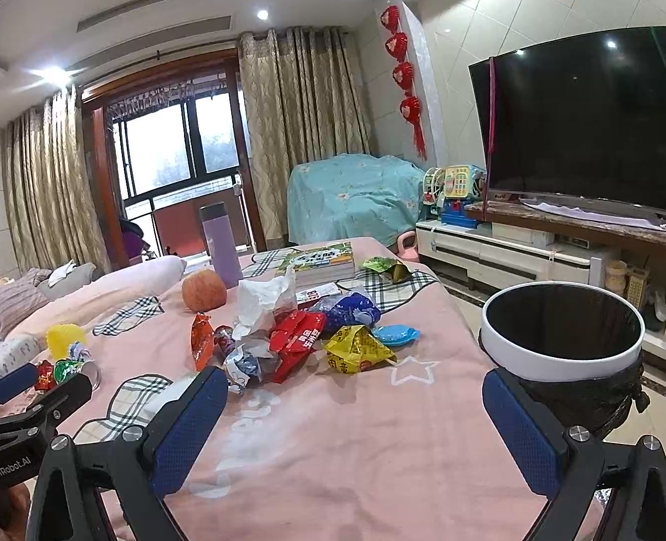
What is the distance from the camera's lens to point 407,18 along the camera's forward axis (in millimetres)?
1582

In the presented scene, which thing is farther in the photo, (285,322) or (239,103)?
(239,103)

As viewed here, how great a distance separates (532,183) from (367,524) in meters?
1.47

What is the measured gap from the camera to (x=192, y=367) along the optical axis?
0.37 metres

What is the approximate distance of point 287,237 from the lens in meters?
2.70

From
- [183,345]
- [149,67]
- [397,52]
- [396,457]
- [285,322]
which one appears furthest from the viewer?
[149,67]

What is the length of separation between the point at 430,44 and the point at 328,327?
7.146ft

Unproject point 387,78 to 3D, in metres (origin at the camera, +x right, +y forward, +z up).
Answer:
(0.431, 2.204, 1.631)

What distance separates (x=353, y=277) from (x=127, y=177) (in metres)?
4.27

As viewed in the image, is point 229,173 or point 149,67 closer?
point 149,67

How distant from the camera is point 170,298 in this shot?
0.67 metres

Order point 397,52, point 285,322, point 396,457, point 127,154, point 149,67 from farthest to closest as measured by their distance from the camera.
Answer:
point 127,154
point 149,67
point 397,52
point 285,322
point 396,457

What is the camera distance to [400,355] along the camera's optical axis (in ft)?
1.06

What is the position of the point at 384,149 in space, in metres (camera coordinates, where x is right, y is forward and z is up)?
(0.451, 2.605, 1.097)

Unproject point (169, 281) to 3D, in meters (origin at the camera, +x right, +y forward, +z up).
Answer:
(-1.049, 1.763, -0.064)

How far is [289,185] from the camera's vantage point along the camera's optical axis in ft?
8.32

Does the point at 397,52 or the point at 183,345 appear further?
the point at 397,52

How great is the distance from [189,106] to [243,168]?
6.402 feet

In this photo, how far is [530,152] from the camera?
1107mm

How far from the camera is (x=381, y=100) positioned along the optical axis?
2412 millimetres

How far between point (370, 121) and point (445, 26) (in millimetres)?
1331

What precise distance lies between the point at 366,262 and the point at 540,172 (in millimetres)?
1096

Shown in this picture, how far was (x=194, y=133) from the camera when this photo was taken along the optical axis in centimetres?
359.2
